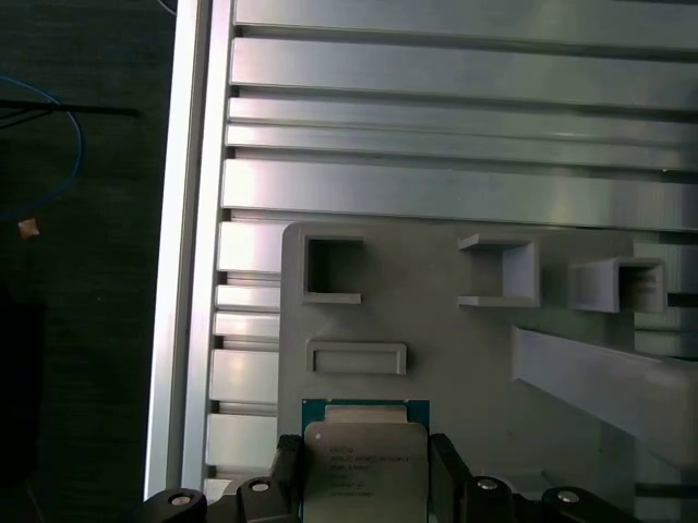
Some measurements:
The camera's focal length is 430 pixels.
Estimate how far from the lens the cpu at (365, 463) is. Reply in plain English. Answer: In camera coordinates, the cpu at (365, 463) has a depth of 14.0 cm.
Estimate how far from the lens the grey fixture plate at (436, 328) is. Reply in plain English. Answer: In camera coordinates, the grey fixture plate at (436, 328) has a depth of 26.1 cm.
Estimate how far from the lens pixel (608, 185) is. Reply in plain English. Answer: In camera coordinates, pixel (608, 185) has a depth of 27.2 cm.
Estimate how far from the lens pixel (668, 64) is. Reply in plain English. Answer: In camera coordinates, pixel (668, 64) has a depth of 27.6 cm.
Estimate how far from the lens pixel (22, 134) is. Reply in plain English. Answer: In camera coordinates, pixel (22, 134) has a depth of 112.0 cm.
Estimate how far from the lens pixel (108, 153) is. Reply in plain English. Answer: In camera coordinates, pixel (108, 153) has a depth of 111.8 cm.
